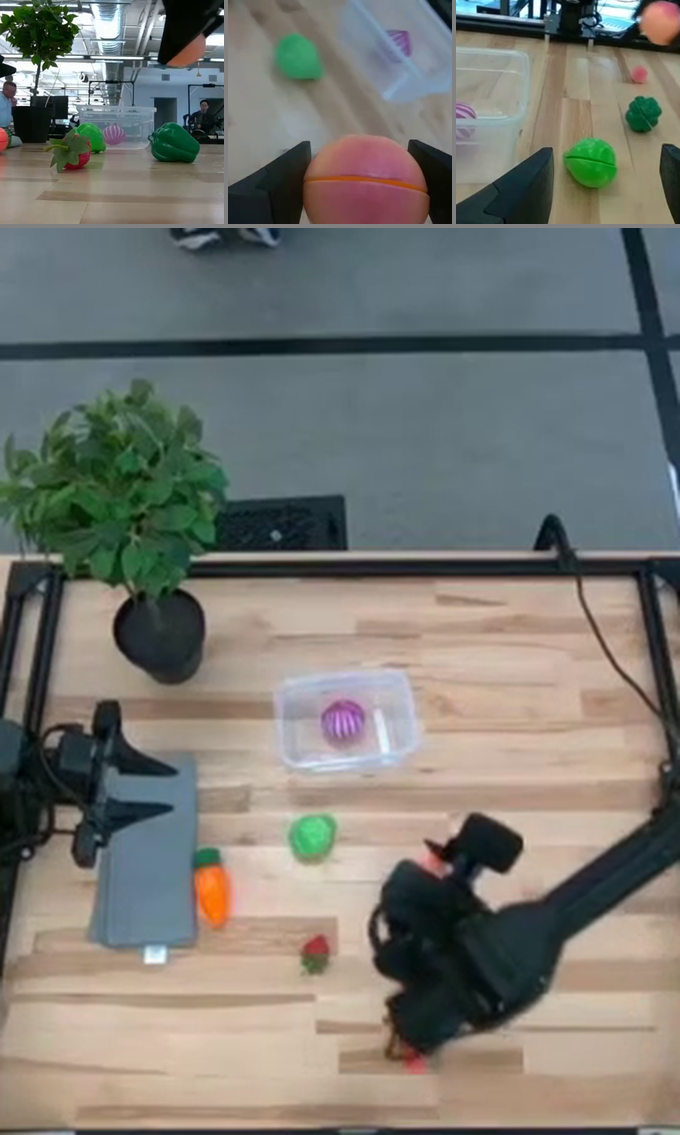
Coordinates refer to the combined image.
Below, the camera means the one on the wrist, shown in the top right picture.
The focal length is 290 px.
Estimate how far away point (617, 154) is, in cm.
35.8
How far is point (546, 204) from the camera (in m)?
0.091
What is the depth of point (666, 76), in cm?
60.3
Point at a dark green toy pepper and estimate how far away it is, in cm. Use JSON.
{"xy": [643, 113], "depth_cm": 38.6}
